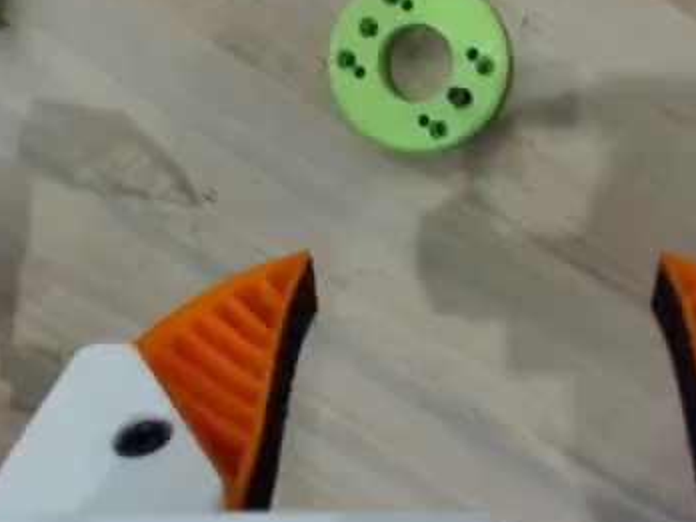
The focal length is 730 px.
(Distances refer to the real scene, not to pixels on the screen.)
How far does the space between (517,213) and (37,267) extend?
0.272 metres

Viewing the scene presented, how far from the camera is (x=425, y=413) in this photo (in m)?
0.406

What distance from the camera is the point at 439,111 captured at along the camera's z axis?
34.9 cm

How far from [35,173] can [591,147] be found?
0.990ft

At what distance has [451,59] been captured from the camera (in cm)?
35.7

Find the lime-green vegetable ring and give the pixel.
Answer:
(421, 63)

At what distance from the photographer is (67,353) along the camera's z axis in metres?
0.454

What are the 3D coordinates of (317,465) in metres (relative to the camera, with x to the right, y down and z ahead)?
(-0.016, 0.116, 0.430)

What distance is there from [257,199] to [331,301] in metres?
0.068

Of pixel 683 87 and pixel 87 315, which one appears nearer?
pixel 683 87

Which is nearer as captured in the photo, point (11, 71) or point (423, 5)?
point (423, 5)

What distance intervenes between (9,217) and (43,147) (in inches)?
1.82

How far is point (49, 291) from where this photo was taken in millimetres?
447

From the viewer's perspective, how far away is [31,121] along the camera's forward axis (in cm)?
42.7

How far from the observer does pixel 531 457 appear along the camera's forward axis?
39.6cm

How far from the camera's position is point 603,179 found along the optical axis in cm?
35.5

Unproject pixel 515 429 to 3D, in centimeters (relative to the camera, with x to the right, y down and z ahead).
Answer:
(9.1, 9.2, 39.5)

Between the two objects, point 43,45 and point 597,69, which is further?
point 43,45
